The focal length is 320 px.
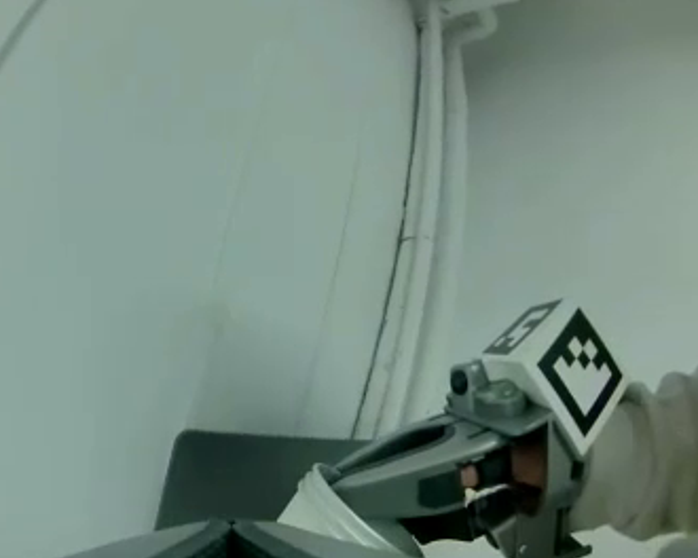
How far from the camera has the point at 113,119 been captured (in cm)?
40.3

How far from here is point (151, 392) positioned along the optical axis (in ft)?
1.355

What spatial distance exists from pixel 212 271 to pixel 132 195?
0.185 meters

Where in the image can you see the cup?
(331, 512)

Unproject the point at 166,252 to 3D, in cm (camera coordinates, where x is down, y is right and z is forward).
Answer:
(-5.5, -28.1, 46.2)

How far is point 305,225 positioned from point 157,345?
0.427 m

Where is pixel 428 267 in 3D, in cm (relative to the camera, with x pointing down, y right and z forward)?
(-4.0, 24.9, 108.1)

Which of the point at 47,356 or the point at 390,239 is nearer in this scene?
the point at 47,356

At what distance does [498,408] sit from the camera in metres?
0.199

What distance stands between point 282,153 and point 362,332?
0.506 meters

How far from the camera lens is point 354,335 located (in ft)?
2.901

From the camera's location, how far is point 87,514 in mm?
289

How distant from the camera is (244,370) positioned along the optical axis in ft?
1.889

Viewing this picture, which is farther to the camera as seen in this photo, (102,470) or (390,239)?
(390,239)

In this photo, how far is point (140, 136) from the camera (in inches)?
17.29

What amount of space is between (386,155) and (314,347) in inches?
26.02

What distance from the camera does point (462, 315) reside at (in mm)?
1225

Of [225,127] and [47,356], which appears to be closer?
[47,356]
